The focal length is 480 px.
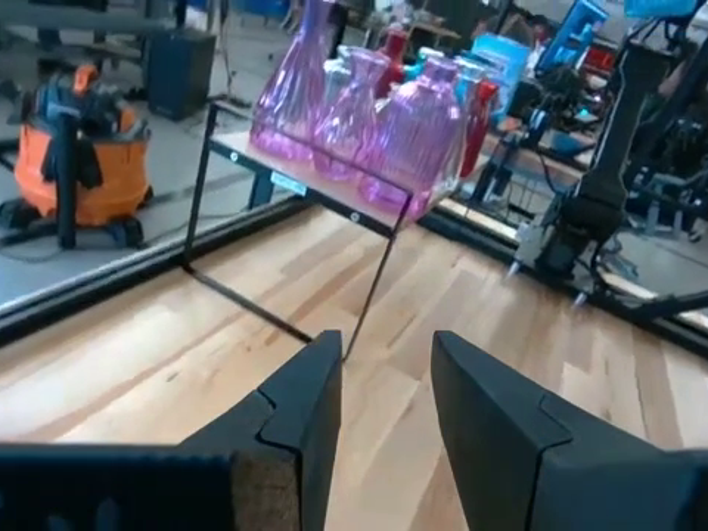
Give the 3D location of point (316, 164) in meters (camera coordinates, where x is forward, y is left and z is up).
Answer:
(0.441, 0.035, 0.093)

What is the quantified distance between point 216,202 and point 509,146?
1.619 metres

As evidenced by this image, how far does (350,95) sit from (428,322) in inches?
10.81

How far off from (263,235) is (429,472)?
36.7cm

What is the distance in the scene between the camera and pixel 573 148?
1863mm

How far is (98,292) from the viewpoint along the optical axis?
16.62 inches

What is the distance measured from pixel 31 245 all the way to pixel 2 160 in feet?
2.581

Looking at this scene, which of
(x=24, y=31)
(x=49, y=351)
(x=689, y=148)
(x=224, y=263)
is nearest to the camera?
(x=49, y=351)

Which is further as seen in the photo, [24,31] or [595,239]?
[24,31]

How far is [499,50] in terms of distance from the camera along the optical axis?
1.880m

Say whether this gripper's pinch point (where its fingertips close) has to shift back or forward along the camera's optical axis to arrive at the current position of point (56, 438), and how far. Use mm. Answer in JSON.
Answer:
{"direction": "forward", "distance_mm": 197}

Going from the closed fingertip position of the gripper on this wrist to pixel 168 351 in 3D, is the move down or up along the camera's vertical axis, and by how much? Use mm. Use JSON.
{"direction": "down", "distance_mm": 53}

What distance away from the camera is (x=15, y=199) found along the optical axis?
73.53 inches

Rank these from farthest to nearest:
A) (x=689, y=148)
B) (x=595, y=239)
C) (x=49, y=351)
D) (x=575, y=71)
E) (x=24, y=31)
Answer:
(x=24, y=31) → (x=689, y=148) → (x=575, y=71) → (x=595, y=239) → (x=49, y=351)

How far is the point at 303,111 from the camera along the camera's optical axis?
0.440m

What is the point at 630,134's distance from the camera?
0.707 meters

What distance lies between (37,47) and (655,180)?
3882 millimetres

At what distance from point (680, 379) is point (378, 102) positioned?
1.768ft

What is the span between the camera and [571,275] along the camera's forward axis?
74.6 cm

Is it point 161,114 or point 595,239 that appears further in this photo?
point 161,114

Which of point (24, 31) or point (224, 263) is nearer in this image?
point (224, 263)

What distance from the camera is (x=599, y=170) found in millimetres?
698

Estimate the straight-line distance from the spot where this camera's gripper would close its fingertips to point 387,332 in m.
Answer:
0.414

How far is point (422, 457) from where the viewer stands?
1.266 feet

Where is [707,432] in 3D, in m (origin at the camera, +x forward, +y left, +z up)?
(0.537, -0.399, -0.189)

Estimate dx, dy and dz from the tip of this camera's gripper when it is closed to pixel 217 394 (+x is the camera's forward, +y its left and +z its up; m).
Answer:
(0.269, 0.118, -0.083)

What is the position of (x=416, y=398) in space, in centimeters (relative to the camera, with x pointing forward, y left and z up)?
(44.2, -5.8, -12.4)
